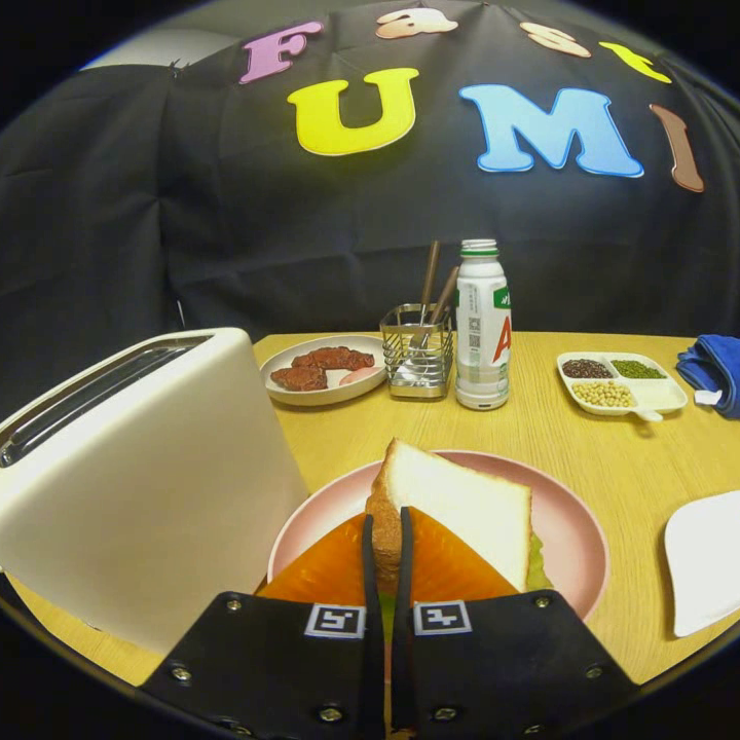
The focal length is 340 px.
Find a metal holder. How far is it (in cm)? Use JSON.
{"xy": [419, 353], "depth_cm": 41.1}
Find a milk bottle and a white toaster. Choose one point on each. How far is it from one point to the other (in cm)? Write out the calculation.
Milk bottle: pixel (483, 326), depth ~ 33.3 cm
White toaster: pixel (135, 472), depth ~ 11.3 cm
Difference across the image ~ 23.7 cm
Depth difference = 33.3 - 11.3 = 22.0 cm
Straight-line distance = sqrt(difference across the image**2 + depth difference**2) = sqrt(23.7**2 + 22.0**2) = 32.3 cm
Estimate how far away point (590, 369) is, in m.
0.40
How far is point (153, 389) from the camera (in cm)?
12.8
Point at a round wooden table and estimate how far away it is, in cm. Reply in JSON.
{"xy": [627, 453], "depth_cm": 26.8}
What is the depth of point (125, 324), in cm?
68.5
